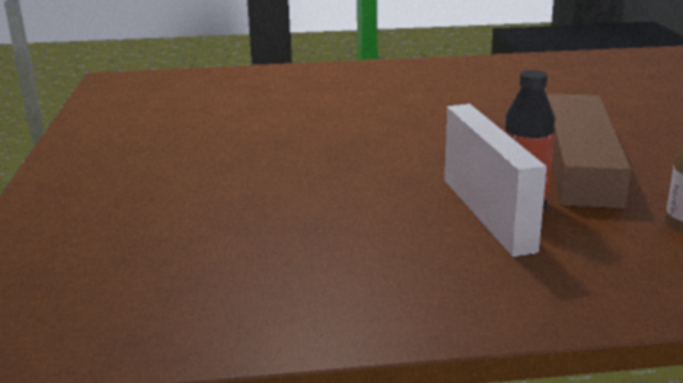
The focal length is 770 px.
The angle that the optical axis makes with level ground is 26 deg.
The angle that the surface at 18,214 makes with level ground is 0 deg.
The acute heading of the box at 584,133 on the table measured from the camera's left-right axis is 81 deg.
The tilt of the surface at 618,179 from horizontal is 90 deg.
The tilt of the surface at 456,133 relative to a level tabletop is 90 deg.
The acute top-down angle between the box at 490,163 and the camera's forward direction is 13 deg.
